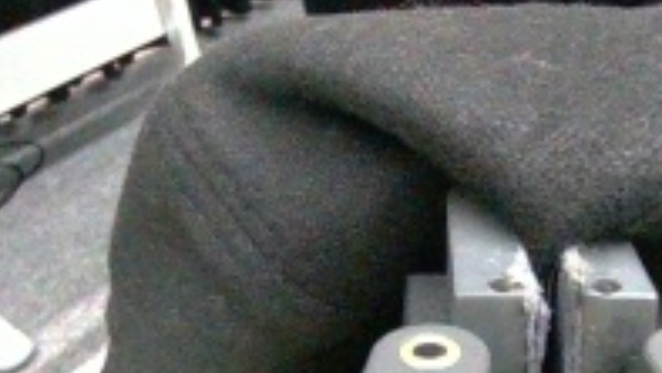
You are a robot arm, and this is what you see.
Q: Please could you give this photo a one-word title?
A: Fabric
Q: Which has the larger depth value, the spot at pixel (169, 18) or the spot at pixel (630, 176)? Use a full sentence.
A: Of the spot at pixel (169, 18) and the spot at pixel (630, 176), the one with the larger depth is the spot at pixel (169, 18).
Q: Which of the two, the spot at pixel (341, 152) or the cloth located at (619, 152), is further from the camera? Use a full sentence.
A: Ranking the spot at pixel (341, 152) and the cloth located at (619, 152) by depth, the farther comes out as the spot at pixel (341, 152).
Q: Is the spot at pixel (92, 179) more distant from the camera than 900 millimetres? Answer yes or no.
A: Yes.
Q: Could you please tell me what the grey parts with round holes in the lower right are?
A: They appear to be the jaws of the robot's gripper.
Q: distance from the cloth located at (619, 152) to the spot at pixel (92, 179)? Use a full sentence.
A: The straight-line distance between the cloth located at (619, 152) and the spot at pixel (92, 179) is 1913 millimetres.
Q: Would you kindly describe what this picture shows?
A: A grey gripper with worn pads on its jaws is up against a large piece of dark fabric, with a grey floor and a white object behind it.
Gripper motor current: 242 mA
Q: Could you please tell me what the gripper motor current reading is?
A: The gripper motor current reading is 242 mA.
